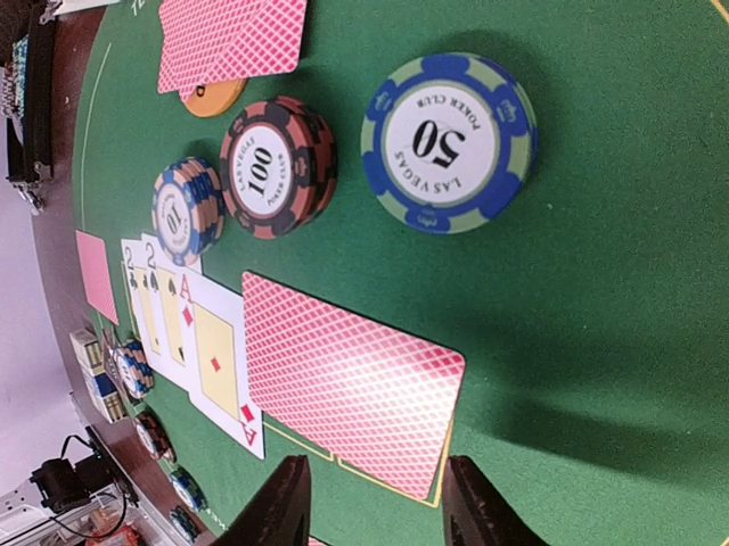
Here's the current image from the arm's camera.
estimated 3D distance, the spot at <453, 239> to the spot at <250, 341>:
0.10 m
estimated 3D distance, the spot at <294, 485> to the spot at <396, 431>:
0.05 m
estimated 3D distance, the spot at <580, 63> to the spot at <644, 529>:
0.13 m
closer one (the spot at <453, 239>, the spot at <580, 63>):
the spot at <580, 63>
